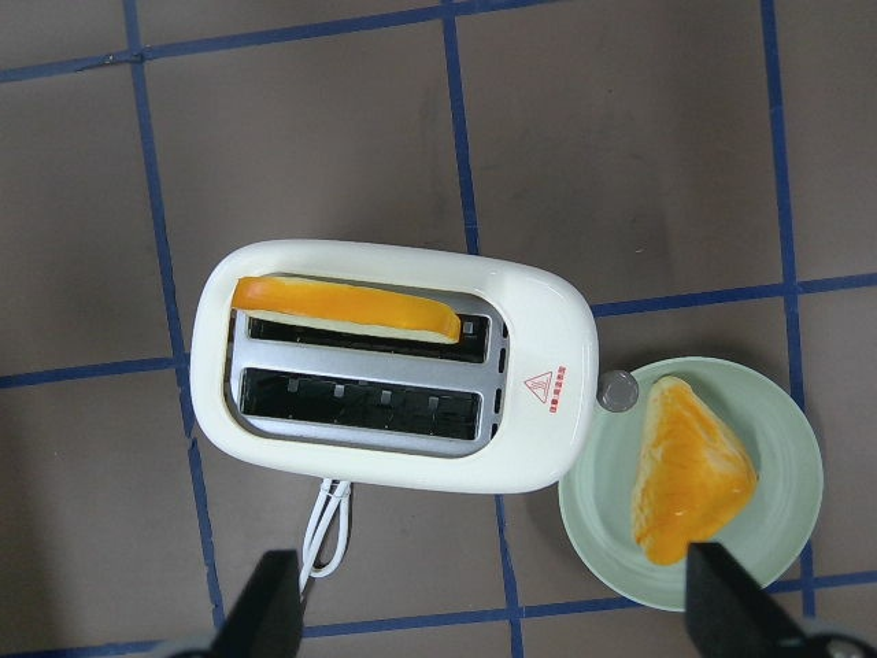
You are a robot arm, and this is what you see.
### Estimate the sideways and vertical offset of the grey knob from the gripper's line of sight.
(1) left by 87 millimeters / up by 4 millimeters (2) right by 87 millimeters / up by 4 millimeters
(2)

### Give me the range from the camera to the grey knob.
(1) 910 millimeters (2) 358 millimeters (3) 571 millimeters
(2)

